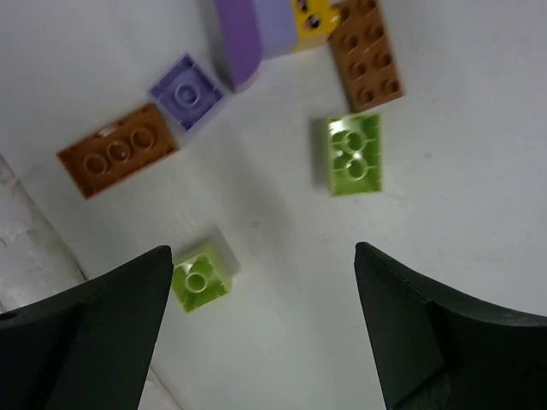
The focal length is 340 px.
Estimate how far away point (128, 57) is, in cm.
19.8
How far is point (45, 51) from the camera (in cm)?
19.4
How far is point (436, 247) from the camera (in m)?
0.239
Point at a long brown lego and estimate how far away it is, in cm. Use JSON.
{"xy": [138, 140], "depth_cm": 20.0}
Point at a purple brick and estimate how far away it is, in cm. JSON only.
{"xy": [185, 91], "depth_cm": 18.6}
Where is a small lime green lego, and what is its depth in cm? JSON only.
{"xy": [202, 279], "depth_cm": 21.3}
